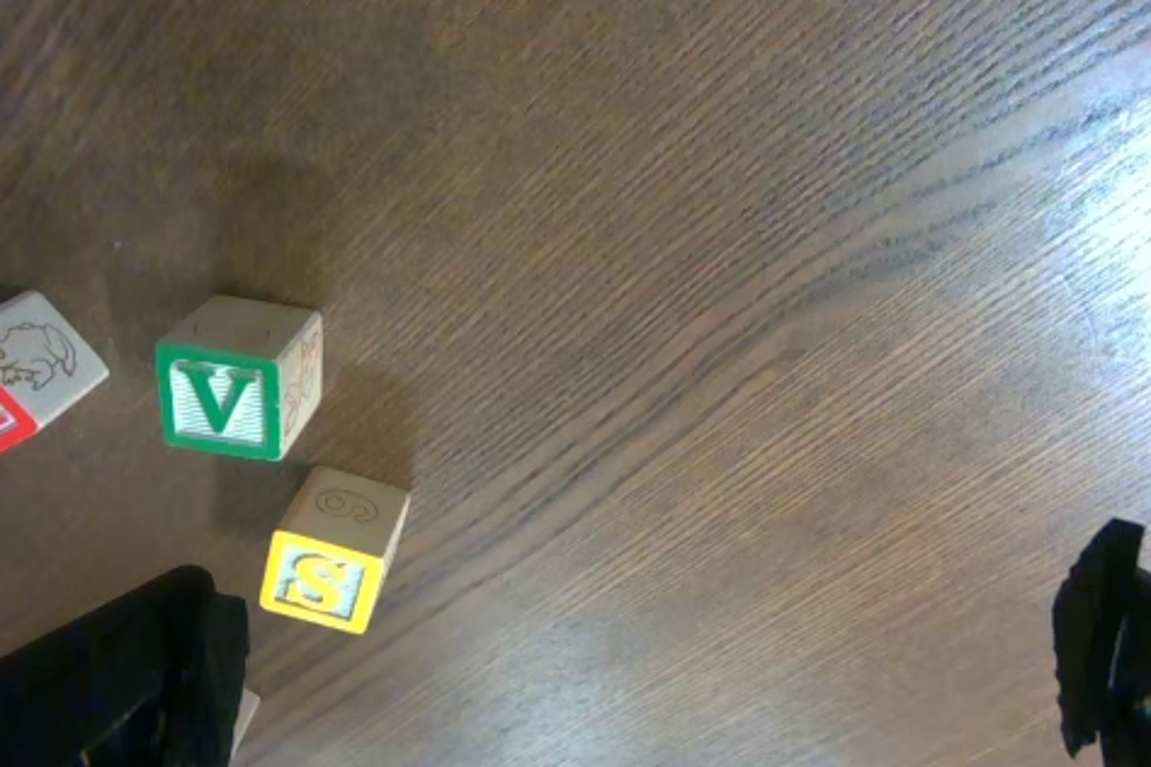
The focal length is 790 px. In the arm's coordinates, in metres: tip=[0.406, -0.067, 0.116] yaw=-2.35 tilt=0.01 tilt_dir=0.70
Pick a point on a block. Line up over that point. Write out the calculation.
Block: at (241, 353)
Spot straight below the gripper: (618, 267)
Gap right in the image ≈ -0.091 m
Gap up in the image ≈ -0.014 m
Image right, in the arm's axes = (cos(yaw), sin(yaw)) = (cos(-2.35), sin(-2.35)) = (-0.703, -0.711)
Image up, in the arm's axes = (-sin(yaw), cos(yaw)) = (0.711, -0.703)
Move = gap right × image right + gap up × image up = -0.091 × (-0.703, -0.711) + (-0.014) × (0.711, -0.703) = (0.054, 0.075) m
Goal = tip + move = (0.406, -0.067) + (0.054, 0.075) = (0.460, 0.008) m
Distance to move = √(0.054² + 0.075²) = 0.092 m
Lined up already (within 0.02 m)? 0.092 ≥ 0.02, so no
